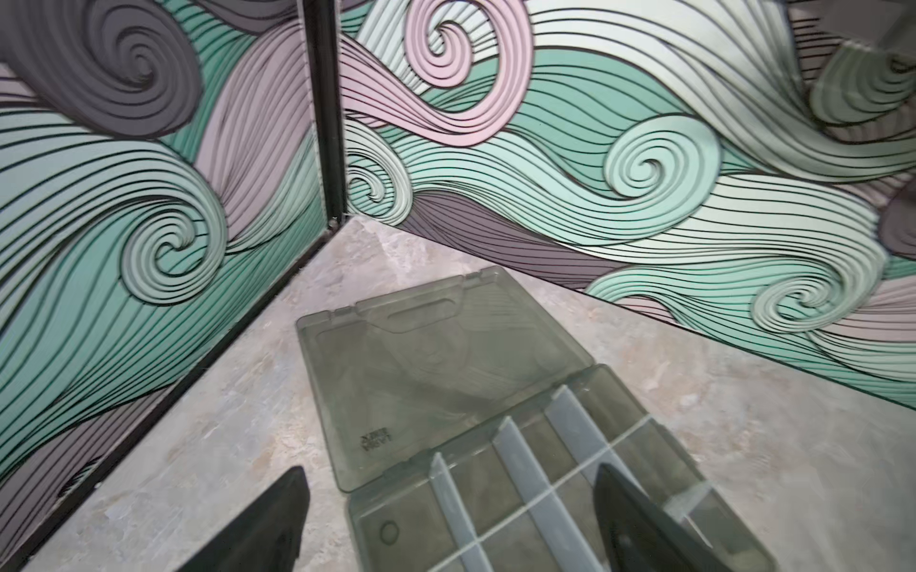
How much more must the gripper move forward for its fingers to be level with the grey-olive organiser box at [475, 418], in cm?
17.9 cm.
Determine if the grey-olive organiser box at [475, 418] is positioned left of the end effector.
No.
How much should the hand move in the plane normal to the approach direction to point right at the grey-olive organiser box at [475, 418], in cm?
Right 2.2 cm and down 17.6 cm.
